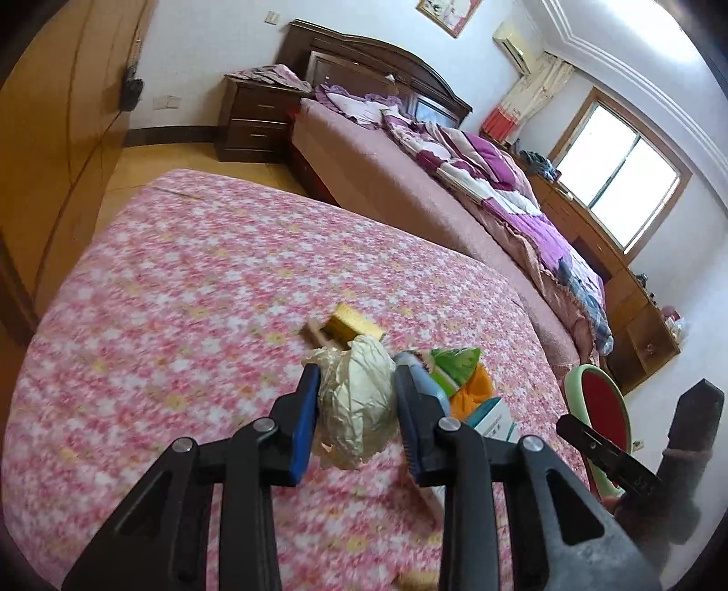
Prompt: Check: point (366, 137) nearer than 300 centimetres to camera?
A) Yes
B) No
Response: A)

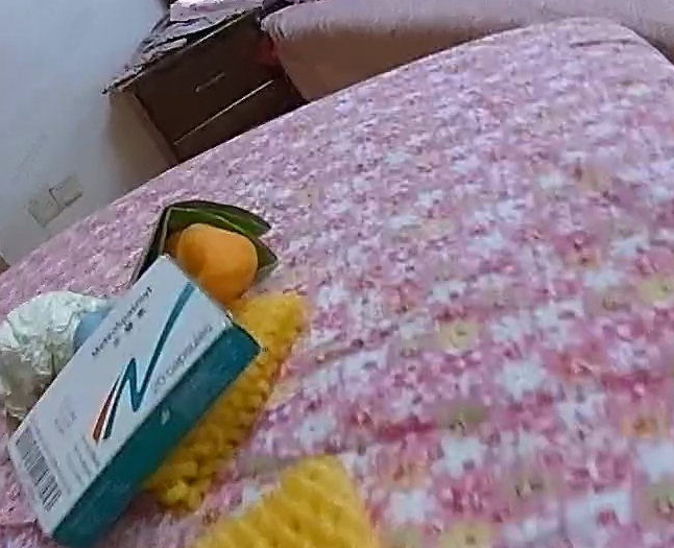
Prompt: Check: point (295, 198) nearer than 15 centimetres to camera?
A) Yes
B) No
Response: B)

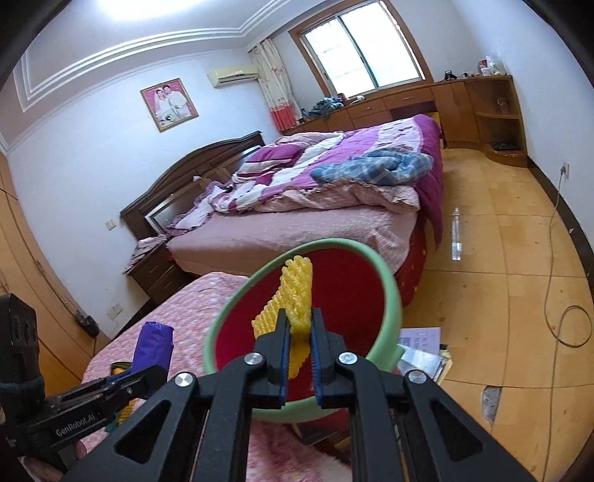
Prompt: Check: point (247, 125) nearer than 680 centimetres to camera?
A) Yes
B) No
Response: A)

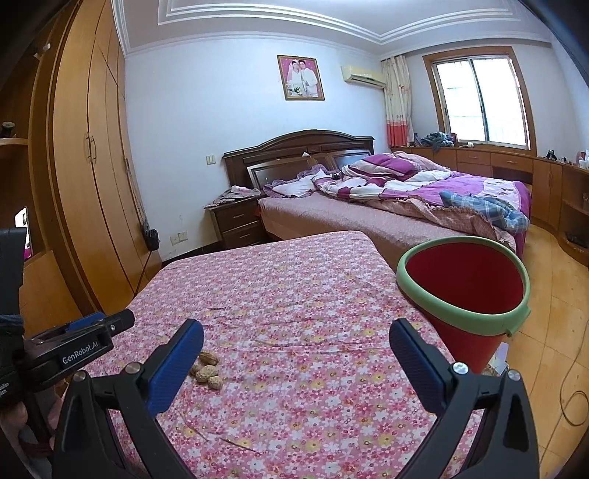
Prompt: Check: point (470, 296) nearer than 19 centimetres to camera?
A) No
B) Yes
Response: A)

